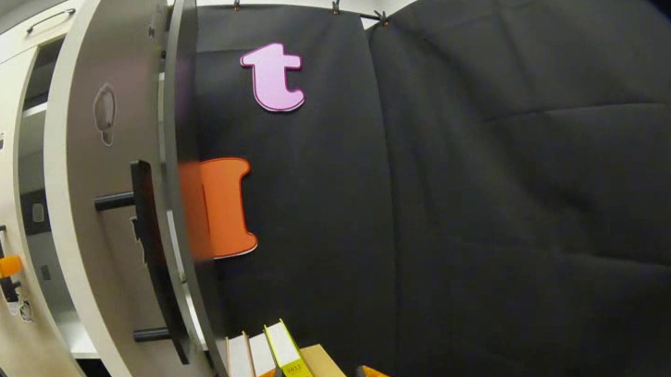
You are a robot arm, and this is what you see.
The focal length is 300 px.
Give me the depth of the spot at (229,171). Use m. Roughly is fine. Return JSON.
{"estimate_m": 0.72}
What's the depth to the spot at (433,358)? Use m. Roughly is fine. Return JSON.
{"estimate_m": 0.73}
The spot at (164,351) vs the spot at (413,253): is the first one nearer the camera? Return JSON.
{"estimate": true}
